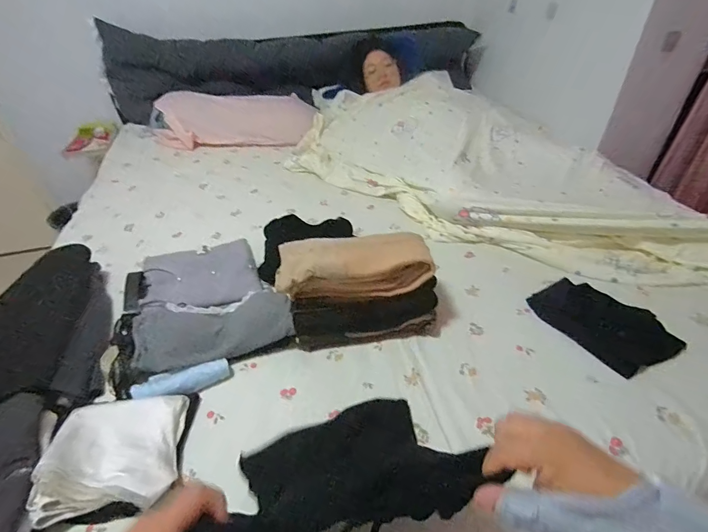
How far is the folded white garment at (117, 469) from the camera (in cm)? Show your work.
Endpoints: (31, 526), (187, 399)
Actual span ≈ 29.7 cm
Span in pixels = sqrt((187 - 31)^2 + (526 - 399)^2) = 201 px
Focal length ≈ 380 px
Distance from the camera = focal length * actual span / span in pixels = 380 * 29.7 / 201 = 56.1 cm
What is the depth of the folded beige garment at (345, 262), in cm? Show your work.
Endpoints: (274, 276), (435, 265)
Actual span ≈ 32.2 cm
Span in pixels = sqrt((435 - 274)^2 + (276 - 265)^2) = 161 px
Distance from the camera = focal length * actual span / span in pixels = 380 * 32.2 / 161 = 76.0 cm
